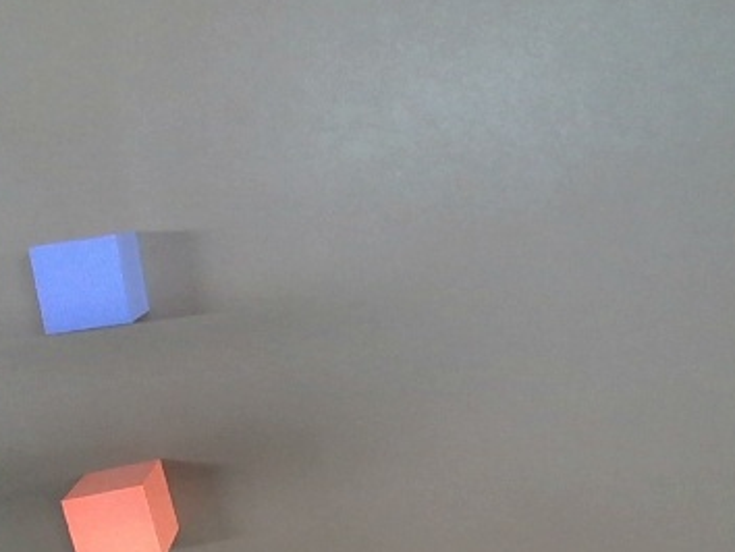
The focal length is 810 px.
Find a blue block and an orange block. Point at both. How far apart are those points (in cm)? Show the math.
Blue block: at (86, 279), depth ≈ 53.6 cm
Orange block: at (119, 511), depth ≈ 57.4 cm
Difference across the image ≈ 16.3 cm
Depth difference = 57.4 - 53.6 = 3.8 cm
Straight-line distance = sqrt(difference across the image^2 + depth difference^2) = sqrt(16.3^2 + 3.8^2) = 16.7 cm
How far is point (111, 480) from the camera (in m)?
0.602
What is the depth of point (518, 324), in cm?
59.7
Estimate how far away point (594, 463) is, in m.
0.618
